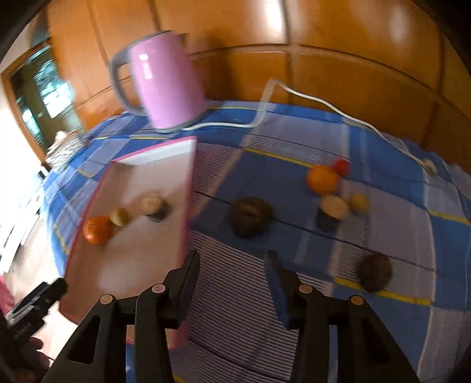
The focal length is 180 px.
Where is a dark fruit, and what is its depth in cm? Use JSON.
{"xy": [250, 216], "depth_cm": 17.9}
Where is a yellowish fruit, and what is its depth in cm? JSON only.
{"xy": [359, 203], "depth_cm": 17.5}
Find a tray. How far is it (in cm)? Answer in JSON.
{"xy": [132, 250], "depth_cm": 19.4}
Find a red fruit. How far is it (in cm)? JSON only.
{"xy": [341, 166], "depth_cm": 21.5}
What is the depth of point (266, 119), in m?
0.339
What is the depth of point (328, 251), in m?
0.167
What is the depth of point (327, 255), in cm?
16.4
